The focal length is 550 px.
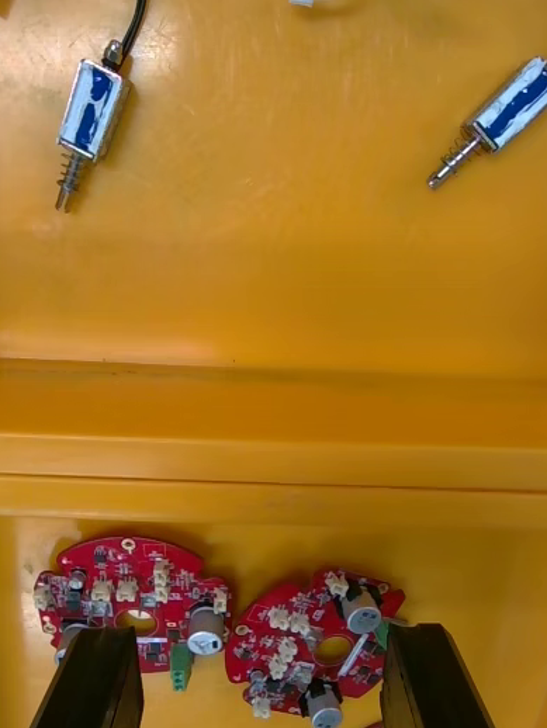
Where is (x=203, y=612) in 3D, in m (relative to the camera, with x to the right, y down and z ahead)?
(-0.033, 0.115, 0.251)

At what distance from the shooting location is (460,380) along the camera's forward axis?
240mm

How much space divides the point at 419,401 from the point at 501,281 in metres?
0.063

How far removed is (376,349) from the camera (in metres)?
0.236

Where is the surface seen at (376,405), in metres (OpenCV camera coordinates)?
(0.039, 0.016, 0.210)

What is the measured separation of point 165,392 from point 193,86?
0.374 ft

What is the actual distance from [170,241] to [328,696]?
22.8cm

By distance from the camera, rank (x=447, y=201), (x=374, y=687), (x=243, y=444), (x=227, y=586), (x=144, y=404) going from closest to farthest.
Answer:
(x=243, y=444) < (x=144, y=404) < (x=447, y=201) < (x=227, y=586) < (x=374, y=687)

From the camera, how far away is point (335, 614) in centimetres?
25.9

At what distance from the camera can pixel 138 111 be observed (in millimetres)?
207

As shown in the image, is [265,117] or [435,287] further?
[435,287]

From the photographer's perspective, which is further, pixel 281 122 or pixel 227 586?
pixel 227 586

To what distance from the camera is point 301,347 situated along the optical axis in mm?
234

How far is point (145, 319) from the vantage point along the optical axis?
22.9 cm

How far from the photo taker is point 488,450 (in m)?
0.180

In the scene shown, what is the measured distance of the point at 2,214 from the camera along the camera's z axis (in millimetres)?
216

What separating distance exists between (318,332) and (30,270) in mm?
120

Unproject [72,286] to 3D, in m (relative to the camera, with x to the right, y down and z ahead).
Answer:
(-0.082, -0.032, 0.224)

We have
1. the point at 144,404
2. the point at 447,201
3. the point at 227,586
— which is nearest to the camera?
the point at 144,404

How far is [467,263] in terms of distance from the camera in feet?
0.745

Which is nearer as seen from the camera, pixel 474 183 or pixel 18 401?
pixel 18 401

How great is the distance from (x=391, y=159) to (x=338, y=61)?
0.132 feet

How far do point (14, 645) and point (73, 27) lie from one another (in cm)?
27.9
